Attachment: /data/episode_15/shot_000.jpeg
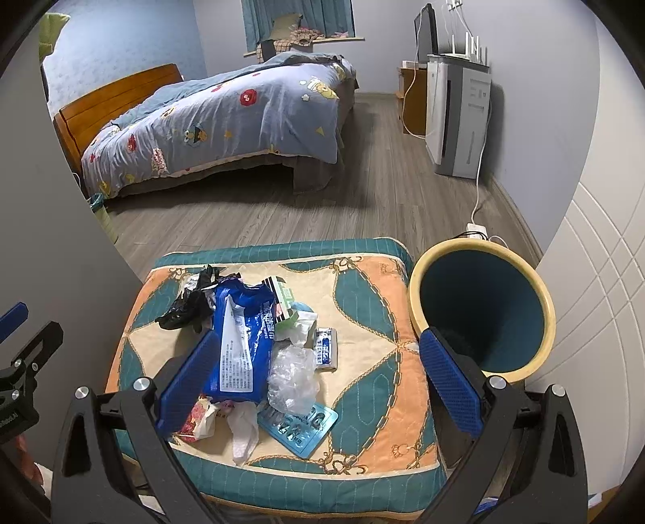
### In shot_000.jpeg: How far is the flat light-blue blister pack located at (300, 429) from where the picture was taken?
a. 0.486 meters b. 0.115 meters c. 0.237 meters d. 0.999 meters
c

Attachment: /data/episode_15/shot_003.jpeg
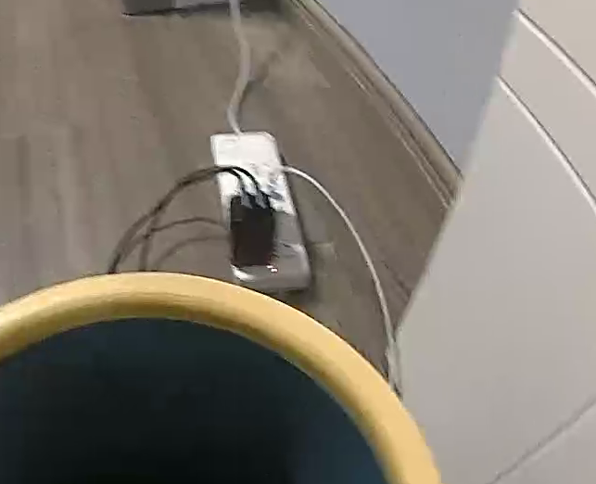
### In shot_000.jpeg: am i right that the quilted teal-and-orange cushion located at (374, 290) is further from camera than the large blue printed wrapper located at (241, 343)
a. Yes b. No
a

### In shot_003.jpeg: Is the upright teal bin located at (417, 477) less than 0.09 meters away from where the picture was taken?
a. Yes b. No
b

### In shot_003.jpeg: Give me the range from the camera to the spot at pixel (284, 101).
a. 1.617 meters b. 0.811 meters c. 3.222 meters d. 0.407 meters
b

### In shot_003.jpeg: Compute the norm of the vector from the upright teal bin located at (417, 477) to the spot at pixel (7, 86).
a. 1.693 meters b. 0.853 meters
b

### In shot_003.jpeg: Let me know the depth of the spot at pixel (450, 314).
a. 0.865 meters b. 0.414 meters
b

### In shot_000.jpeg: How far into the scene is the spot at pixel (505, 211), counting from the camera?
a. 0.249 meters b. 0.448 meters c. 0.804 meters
c

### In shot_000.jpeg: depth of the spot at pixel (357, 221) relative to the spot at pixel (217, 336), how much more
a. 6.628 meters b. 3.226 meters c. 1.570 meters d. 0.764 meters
d

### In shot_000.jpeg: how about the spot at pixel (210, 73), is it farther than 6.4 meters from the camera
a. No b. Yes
a

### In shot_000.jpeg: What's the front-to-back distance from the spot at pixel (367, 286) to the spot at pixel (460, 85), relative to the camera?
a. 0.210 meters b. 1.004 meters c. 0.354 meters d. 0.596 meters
c

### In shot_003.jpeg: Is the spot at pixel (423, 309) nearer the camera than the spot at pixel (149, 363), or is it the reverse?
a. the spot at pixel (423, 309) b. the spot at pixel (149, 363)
b

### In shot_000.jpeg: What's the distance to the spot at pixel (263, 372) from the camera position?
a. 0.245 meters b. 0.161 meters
a

